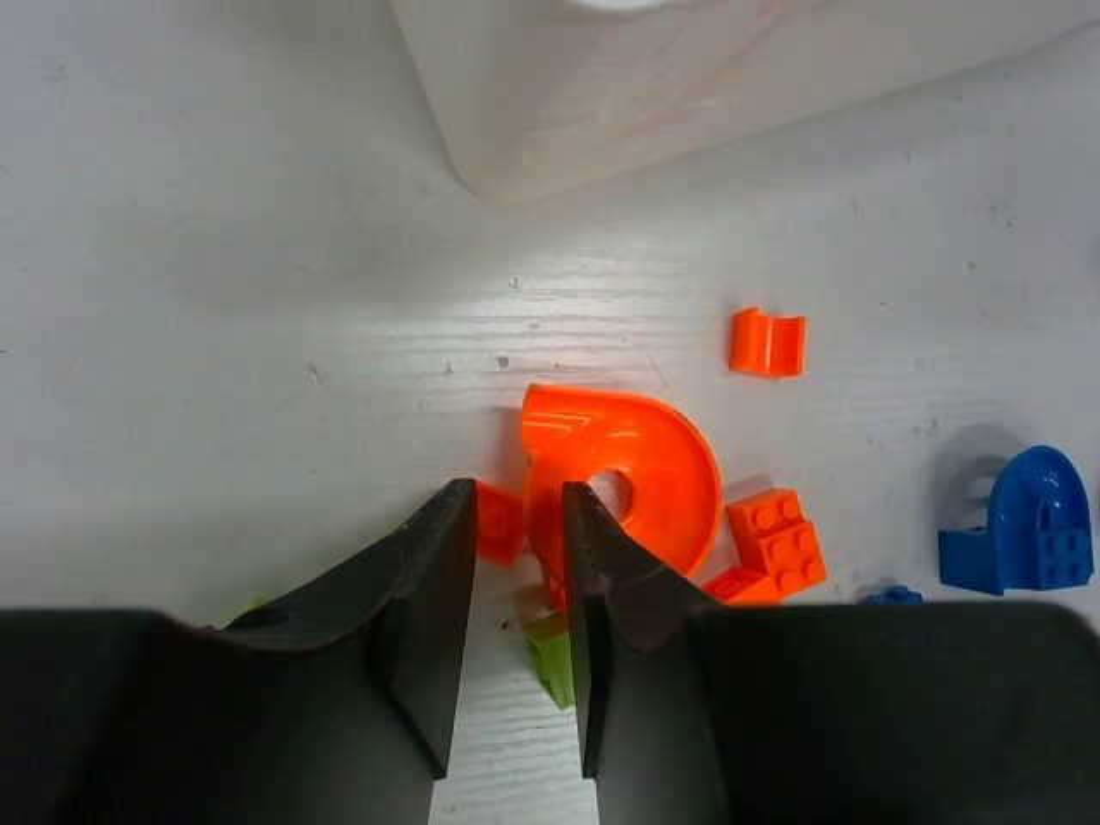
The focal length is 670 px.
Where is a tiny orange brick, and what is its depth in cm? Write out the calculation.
Position in the image: (502, 523)
Edges: (501, 490), (501, 564)
Size in pixels = 564 - 490 = 74 px
True size: about 1.8 cm
Distance = focal length * true size / size in pixels = 670 * 1.8 / 74 = 16.3 cm
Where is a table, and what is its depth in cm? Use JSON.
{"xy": [258, 256], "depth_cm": 14.9}
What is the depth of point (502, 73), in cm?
9.7
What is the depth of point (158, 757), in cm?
3.7
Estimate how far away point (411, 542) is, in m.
0.11
